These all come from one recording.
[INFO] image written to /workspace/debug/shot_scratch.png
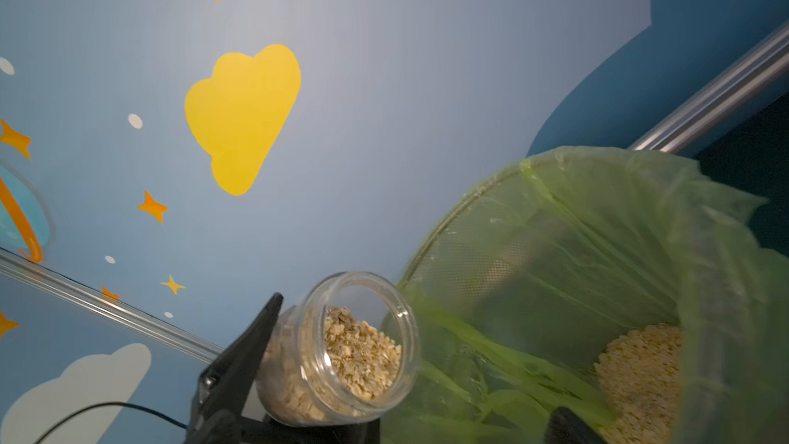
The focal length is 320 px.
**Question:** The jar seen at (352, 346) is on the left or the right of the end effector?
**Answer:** That's left.

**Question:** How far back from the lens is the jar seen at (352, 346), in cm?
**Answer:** 19.0 centimetres.

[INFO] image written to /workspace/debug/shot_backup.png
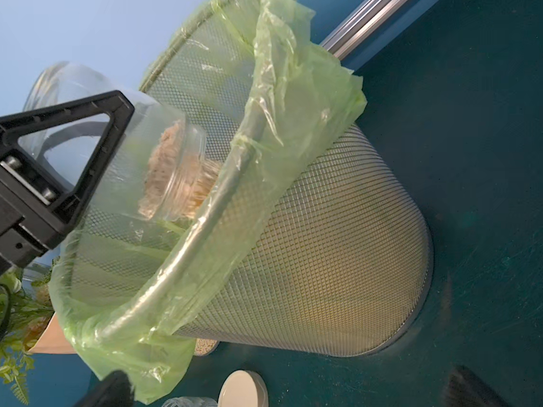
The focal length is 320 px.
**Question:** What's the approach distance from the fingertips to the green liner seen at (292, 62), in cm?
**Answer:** 10.8 centimetres.

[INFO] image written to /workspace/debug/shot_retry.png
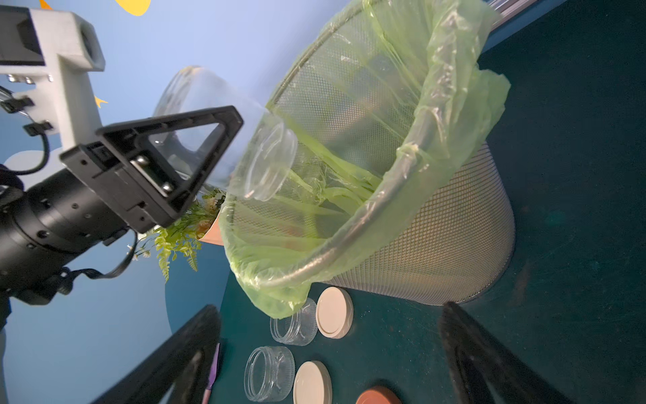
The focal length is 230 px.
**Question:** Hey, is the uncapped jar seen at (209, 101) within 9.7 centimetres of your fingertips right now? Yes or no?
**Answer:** no

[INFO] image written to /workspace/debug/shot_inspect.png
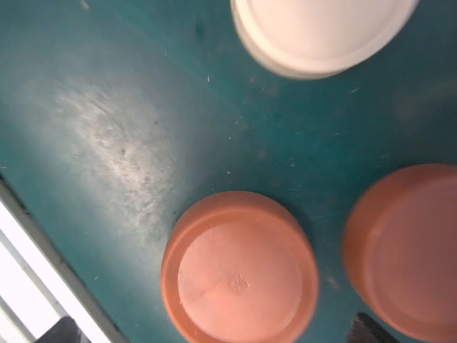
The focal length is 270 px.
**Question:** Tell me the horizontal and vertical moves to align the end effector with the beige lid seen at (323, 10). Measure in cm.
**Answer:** 4.9 centimetres right and 9.5 centimetres up, then it's aligned.

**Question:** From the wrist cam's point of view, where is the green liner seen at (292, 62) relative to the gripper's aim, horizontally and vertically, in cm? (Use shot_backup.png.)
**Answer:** It needs 0.5 centimetres right and 7.6 centimetres up.

